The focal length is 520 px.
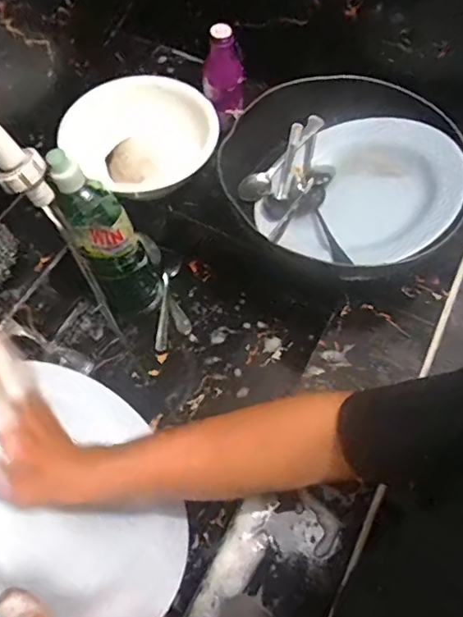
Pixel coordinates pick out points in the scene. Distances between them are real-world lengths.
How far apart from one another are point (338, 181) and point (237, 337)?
0.804ft

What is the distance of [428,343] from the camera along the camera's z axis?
0.60m

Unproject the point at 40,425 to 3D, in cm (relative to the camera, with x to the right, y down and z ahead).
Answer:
(-15.6, 9.5, 43.1)

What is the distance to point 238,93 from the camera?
658mm

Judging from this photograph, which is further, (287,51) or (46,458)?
(287,51)

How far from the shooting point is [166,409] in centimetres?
66.2

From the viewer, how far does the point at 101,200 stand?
0.59 meters

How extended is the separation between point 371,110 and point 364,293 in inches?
9.92

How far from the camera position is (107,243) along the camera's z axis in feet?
2.01

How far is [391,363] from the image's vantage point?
1.895ft

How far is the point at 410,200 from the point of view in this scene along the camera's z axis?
59.0 centimetres

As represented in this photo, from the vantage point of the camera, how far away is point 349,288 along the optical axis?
61.7 cm

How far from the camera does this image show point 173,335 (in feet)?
2.35

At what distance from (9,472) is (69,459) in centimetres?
4.5

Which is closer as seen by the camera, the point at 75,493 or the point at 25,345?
the point at 75,493

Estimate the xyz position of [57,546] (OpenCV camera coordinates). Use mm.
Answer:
(-141, 192, 432)

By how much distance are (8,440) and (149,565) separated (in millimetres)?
167

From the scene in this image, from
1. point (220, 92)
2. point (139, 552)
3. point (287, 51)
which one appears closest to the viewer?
point (139, 552)

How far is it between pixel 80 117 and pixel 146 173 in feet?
0.48

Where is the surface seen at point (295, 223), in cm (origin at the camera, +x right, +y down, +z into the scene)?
(8.0, -10.6, 63.4)

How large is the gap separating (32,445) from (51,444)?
0.60 inches

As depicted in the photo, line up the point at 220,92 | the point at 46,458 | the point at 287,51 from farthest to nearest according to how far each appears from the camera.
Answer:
the point at 287,51 → the point at 220,92 → the point at 46,458

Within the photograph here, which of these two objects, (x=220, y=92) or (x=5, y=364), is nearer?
(x=5, y=364)
